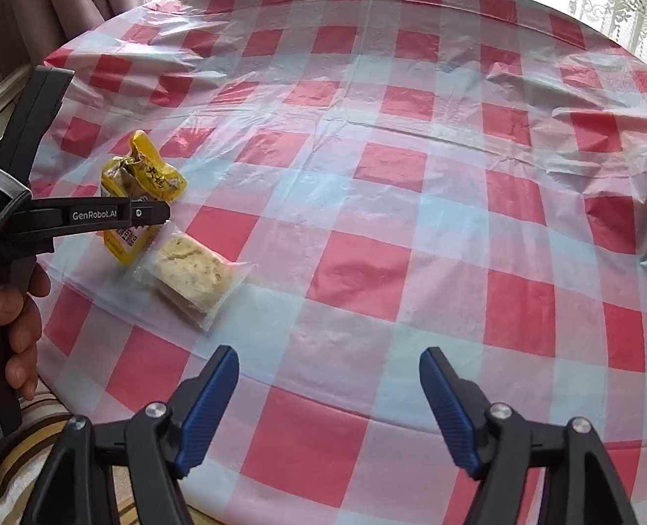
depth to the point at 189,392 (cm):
8
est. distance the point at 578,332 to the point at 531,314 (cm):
4
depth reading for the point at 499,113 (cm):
27
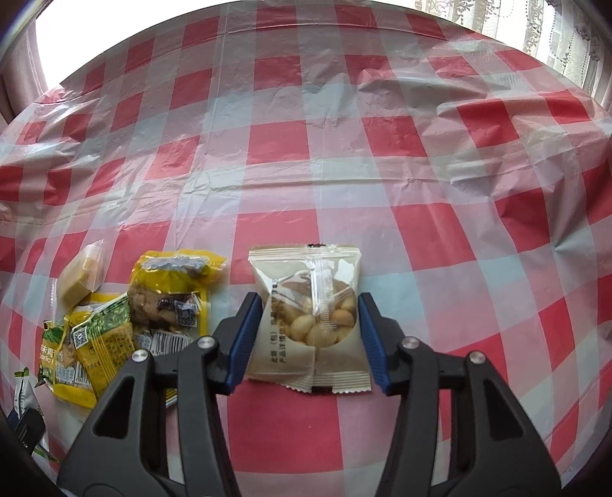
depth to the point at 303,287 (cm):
11
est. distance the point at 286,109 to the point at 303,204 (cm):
12
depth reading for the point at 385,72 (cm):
22
